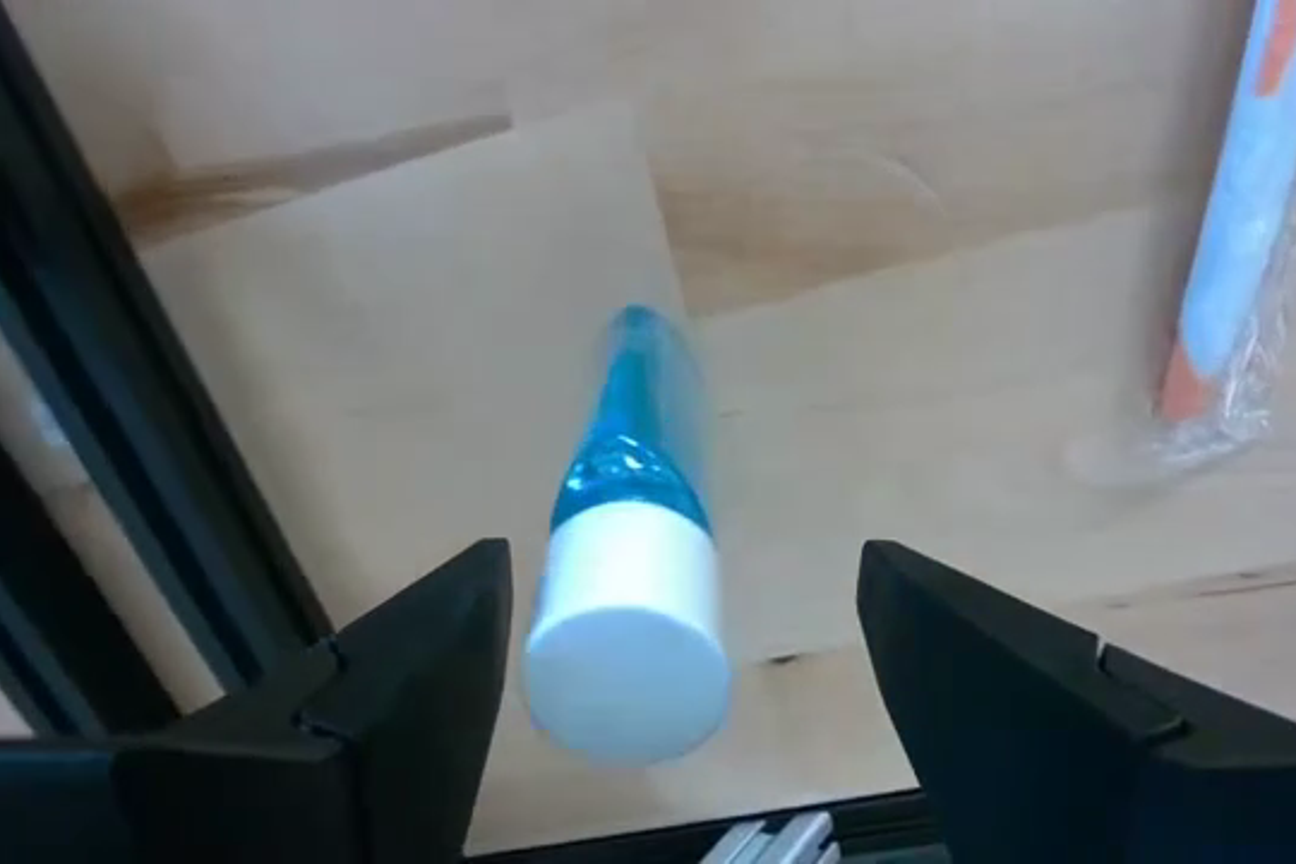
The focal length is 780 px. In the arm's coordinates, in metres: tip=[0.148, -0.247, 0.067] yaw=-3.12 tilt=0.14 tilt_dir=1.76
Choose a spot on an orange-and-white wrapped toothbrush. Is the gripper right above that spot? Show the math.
Orange-and-white wrapped toothbrush: pixel (1239, 229)
Going straight down, the gripper lands at: (684, 573)
Error right in the picture ≈ 0.103 m
Error up in the picture ≈ 0.036 m
Picture right, in the arm's axes = (cos(yaw), sin(yaw)) = (cos(-3.12), sin(-3.12)) = (-1.000, -0.022)
Picture up, in the arm's axes = (-sin(yaw), cos(yaw)) = (0.022, -1.000)
Move = error right × picture right + error up × picture up = 0.103 × (-1.000, -0.022) + 0.036 × (0.022, -1.000) = (-0.102, -0.038) m
Target = tip + move = (0.148, -0.247) + (-0.102, -0.038) = (0.046, -0.285) m
Length of the move = √((-0.102)² + (-0.038)²) = 0.109 m
Lined up (within 0.02 m)? 0.109 ≥ 0.02, so no
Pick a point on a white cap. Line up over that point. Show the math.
White cap: pixel (627, 577)
Going straight down, the gripper lands at: (684, 573)
Error right in the picture ≈ -0.009 m
Error up in the picture ≈ 0.015 m
Picture right, in the arm's axes = (cos(yaw), sin(yaw)) = (cos(-3.12), sin(-3.12)) = (-1.000, -0.022)
Picture up, in the arm's axes = (-sin(yaw), cos(yaw)) = (0.022, -1.000)
Move = error right × picture right + error up × picture up = -0.009 × (-1.000, -0.022) + 0.015 × (0.022, -1.000) = (0.009, -0.015) m
Target = tip + move = (0.148, -0.247) + (0.009, -0.015) = (0.157, -0.262) m
Length of the move = √(0.009² + (-0.015)²) = 0.017 m
Lined up already (within 0.02 m)? 0.017 < 0.02, so yes
